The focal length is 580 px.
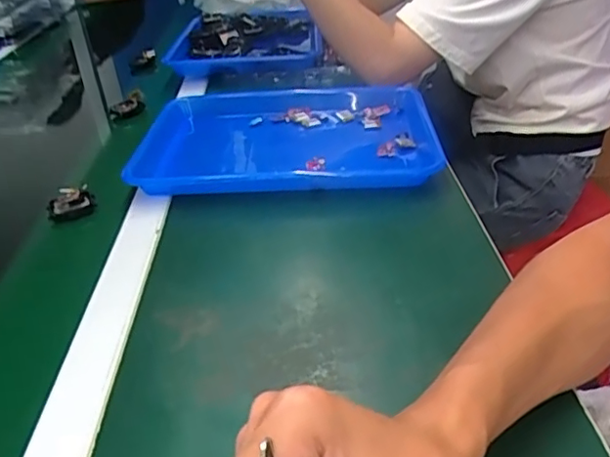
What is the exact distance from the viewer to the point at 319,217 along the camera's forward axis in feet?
1.860

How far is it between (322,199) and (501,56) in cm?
41.8

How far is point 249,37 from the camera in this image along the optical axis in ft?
3.311

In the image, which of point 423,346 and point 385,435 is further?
point 423,346

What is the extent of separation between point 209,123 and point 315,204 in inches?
10.17

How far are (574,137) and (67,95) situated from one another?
1207mm

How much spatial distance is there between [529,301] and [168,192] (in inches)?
14.82

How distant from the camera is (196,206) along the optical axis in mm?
598

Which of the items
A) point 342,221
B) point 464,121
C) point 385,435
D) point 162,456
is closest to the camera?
point 385,435

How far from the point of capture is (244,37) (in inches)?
39.90

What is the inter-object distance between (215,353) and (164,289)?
0.307 feet

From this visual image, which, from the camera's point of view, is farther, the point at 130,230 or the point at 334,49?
the point at 334,49

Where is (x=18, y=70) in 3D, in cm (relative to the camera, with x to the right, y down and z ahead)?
(-63.0, -34.7, 127.7)

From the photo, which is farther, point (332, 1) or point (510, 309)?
point (332, 1)

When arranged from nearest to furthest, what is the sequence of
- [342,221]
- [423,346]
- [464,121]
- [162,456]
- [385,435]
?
[385,435] < [162,456] < [423,346] < [342,221] < [464,121]

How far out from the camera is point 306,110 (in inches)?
29.52

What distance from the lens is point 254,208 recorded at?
1.936 ft

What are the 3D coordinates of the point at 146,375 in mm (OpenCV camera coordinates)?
(-109, 101, 400)

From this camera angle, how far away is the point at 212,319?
1.459ft

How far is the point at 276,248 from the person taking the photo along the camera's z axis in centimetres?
52.6

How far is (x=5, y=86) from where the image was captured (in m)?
1.255

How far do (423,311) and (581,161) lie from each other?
2.055 feet

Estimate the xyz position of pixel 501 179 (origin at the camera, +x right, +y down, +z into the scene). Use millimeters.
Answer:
(314, -79, 932)
